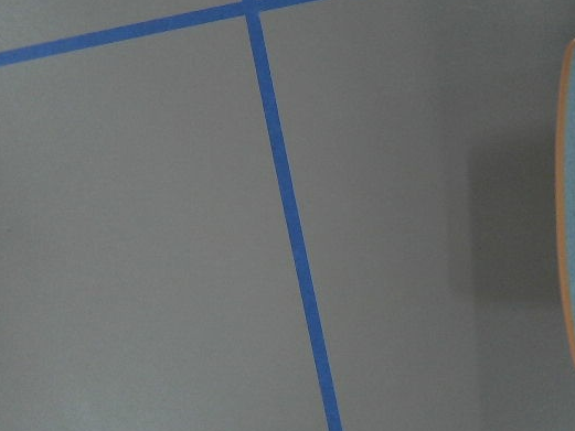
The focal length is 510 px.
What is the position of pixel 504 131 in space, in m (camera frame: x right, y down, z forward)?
(0.154, -0.060, 0.367)

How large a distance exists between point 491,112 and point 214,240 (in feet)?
0.723

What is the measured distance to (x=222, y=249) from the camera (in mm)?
382

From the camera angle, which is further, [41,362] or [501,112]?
[41,362]

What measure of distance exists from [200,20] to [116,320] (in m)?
0.233

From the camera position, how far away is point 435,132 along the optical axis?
370 millimetres

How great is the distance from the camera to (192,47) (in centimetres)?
37.8

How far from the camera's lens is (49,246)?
0.388 m

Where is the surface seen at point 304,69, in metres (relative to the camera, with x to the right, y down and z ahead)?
(0.012, -0.107, 0.375)

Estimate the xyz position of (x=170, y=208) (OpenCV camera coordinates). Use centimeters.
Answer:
(-8.8, -0.5, 38.3)

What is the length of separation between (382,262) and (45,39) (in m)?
0.302

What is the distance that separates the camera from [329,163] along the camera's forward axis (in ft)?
1.234

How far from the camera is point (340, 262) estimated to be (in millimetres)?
378

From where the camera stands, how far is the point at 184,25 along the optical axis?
377mm

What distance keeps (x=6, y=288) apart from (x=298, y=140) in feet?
0.824

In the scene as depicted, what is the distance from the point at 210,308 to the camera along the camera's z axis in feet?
1.259

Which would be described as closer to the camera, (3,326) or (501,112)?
(501,112)

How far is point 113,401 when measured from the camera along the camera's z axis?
38.9 centimetres

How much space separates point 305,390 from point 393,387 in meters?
0.065

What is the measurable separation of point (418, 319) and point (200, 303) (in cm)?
16.2
